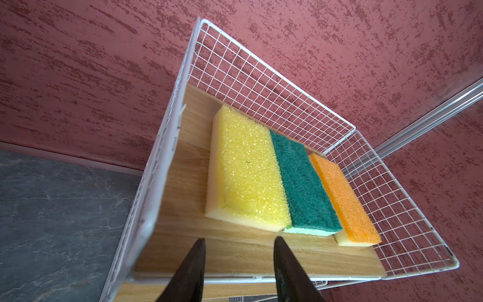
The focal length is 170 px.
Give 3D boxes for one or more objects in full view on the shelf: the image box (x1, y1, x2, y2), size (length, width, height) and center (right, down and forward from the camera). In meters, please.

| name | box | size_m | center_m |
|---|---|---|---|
| yellow sponge | [206, 105, 291, 232] | [0.107, 0.069, 0.022] | [0.003, 0.012, 0.164] |

